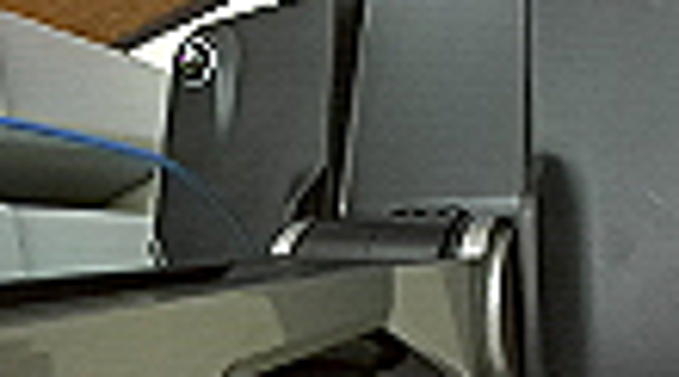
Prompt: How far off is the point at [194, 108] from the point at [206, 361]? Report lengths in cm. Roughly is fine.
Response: Straight line: 49 centimetres.

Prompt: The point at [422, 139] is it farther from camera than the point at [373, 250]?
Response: yes

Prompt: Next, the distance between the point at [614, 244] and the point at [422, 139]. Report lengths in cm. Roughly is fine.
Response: Roughly 20 centimetres.

